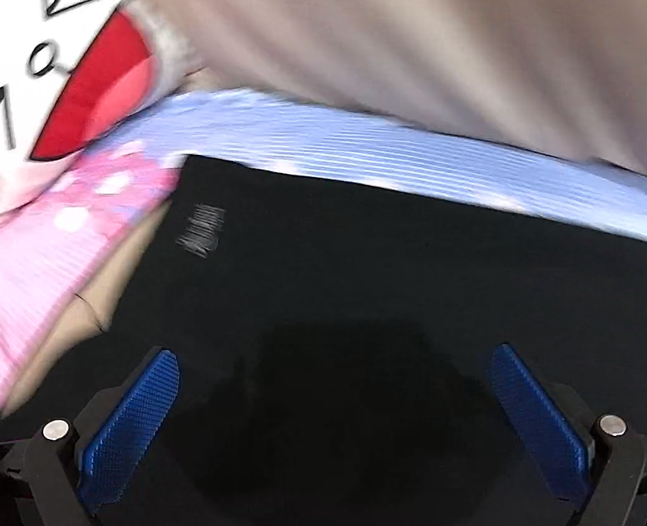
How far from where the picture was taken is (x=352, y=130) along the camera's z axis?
27.8 cm

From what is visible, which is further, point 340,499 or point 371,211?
point 371,211

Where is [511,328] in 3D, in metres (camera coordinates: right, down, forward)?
(0.086, 0.031, 0.161)

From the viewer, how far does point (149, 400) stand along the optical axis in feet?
0.306

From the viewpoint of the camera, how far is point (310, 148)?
0.871 feet

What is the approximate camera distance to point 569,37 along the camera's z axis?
16.1 cm

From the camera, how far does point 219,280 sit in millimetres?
192

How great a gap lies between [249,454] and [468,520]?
0.089 m

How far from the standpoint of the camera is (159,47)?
32.5 cm

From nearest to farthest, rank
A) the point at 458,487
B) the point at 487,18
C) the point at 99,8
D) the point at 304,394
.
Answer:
1. the point at 458,487
2. the point at 304,394
3. the point at 487,18
4. the point at 99,8

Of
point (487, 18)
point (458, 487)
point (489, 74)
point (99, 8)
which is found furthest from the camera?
point (99, 8)

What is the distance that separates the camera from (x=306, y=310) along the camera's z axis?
0.178m

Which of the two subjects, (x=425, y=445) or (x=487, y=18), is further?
(x=487, y=18)

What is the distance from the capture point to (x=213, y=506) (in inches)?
4.85

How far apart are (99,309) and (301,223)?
0.409 ft

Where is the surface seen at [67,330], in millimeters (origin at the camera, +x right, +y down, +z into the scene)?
(-145, 41, 181)

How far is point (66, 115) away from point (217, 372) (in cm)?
30.4

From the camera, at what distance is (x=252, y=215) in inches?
8.70

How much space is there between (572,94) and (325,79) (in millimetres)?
189

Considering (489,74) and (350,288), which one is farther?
(489,74)

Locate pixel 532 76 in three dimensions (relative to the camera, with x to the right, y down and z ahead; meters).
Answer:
(0.133, -0.116, 0.198)

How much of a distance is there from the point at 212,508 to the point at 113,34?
39.4cm
